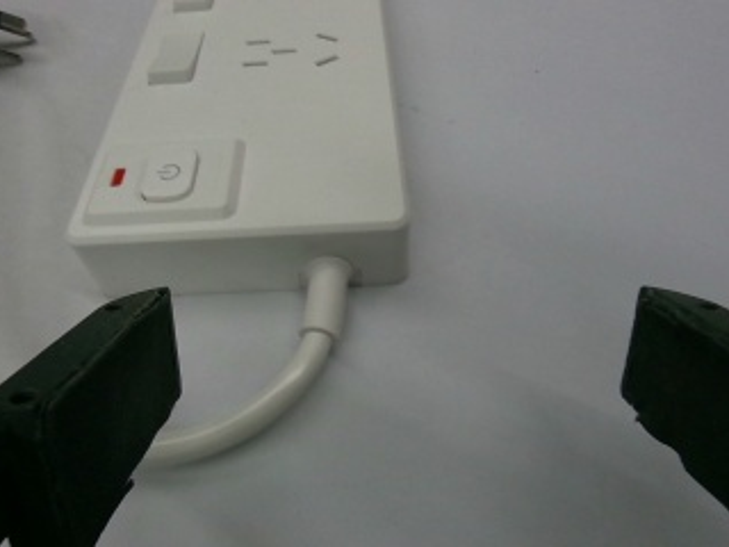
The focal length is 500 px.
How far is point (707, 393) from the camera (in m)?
0.073
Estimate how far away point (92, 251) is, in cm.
12.3
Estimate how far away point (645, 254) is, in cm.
14.1
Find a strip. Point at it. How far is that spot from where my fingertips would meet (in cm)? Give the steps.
Where the fingertips would meet: pixel (395, 311), depth ≈ 11.2 cm
Strip: pixel (251, 147), depth ≈ 13.7 cm
Forward = object depth − fingertip depth = 13.7 − 11.2 = 2.5 cm
Right of the fingertips ≈ -3.8 cm
Down from the fingertips ≈ -4.4 cm
Straight-line distance = √(forward² + right² + down²) = √(2.5² + (-3.8)² + (-4.4)²) = 6.3 cm
